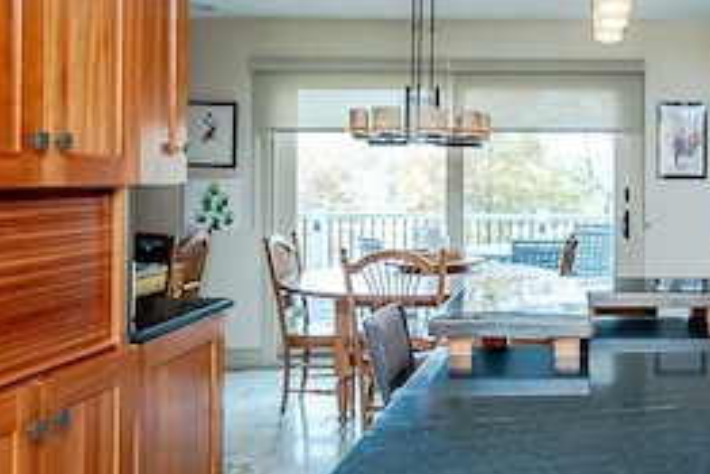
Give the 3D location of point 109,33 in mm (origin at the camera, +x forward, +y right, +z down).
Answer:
(2389, -622, -546)

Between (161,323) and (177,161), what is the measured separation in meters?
0.50

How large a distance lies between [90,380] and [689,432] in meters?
1.57

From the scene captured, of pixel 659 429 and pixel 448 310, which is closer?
pixel 659 429

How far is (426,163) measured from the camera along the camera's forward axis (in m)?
5.65

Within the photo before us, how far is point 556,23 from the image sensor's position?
207 inches

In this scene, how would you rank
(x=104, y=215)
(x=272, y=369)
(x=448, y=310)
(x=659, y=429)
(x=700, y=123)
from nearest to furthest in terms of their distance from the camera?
(x=659, y=429) < (x=448, y=310) < (x=104, y=215) < (x=700, y=123) < (x=272, y=369)

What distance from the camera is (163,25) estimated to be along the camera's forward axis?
8.76 ft

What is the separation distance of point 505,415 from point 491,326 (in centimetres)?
38

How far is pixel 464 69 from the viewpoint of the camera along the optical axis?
5.39 meters

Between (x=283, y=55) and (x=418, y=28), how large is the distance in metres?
0.95

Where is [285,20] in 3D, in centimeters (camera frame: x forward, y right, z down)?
(573, -42, -146)

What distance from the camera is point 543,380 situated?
180 cm

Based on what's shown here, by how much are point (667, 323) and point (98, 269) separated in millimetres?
1643

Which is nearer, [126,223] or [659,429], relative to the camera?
[659,429]

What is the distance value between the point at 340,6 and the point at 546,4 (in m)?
1.29

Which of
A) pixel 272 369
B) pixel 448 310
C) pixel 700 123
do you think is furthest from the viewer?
pixel 272 369

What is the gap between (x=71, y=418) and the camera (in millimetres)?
2253

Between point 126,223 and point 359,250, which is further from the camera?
point 359,250

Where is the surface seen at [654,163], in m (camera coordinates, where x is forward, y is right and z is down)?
(5.10, 1.96, -0.48)

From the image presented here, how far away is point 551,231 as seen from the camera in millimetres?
5423

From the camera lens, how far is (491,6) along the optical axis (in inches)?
195

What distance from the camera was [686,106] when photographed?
16.5 feet
